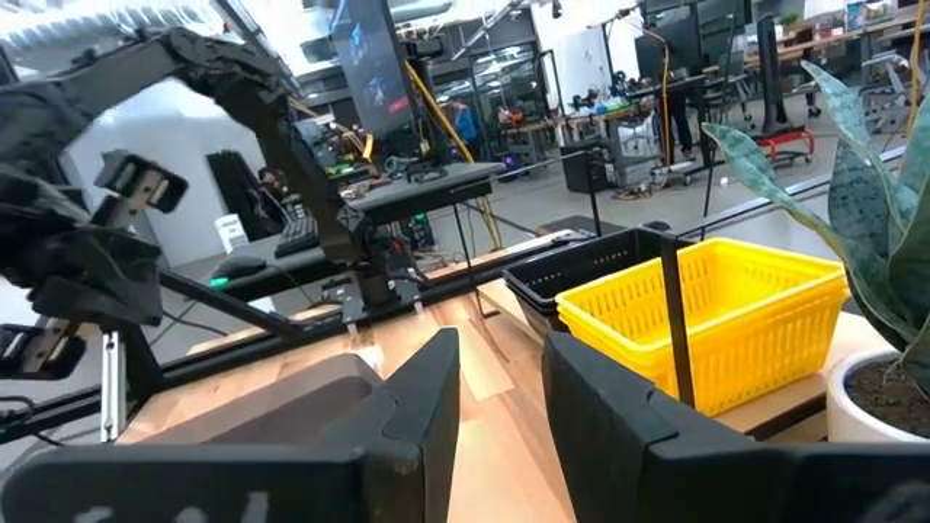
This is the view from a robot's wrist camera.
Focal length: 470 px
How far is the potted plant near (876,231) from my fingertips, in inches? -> 9.2
